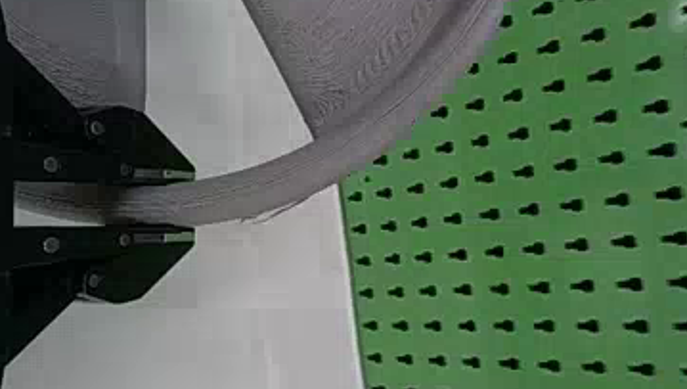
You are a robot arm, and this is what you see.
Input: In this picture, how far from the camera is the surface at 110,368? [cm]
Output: 32
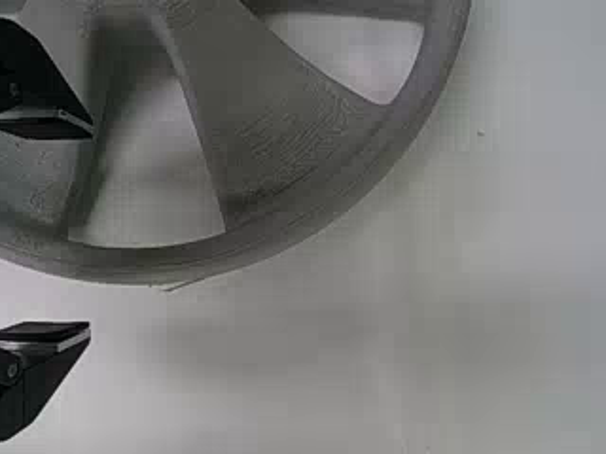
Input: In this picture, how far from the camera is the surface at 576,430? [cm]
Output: 21
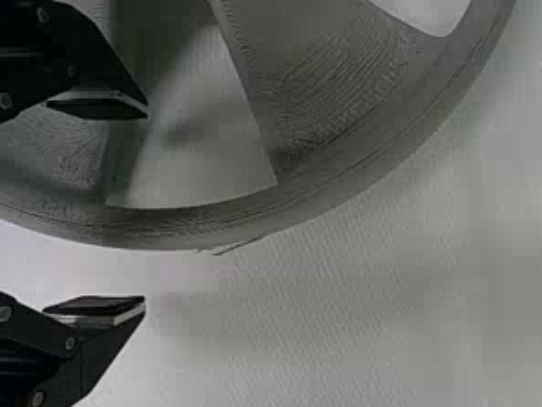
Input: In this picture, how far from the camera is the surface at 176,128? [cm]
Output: 19
